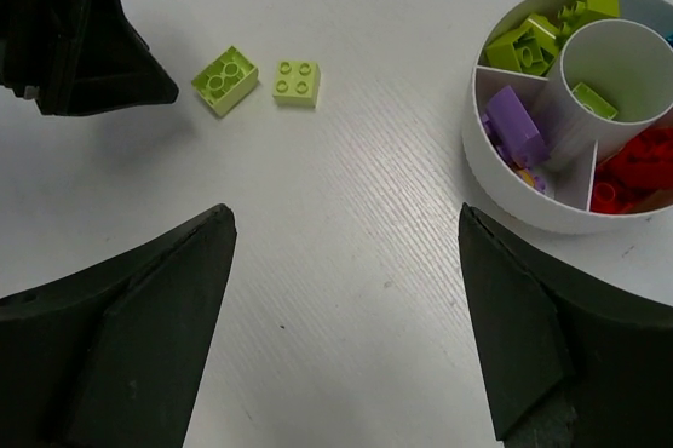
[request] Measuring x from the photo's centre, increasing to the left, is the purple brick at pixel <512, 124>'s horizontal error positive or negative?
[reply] negative
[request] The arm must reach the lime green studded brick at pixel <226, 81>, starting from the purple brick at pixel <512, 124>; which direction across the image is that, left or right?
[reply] left
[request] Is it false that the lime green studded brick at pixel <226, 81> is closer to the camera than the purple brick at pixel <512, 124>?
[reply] yes
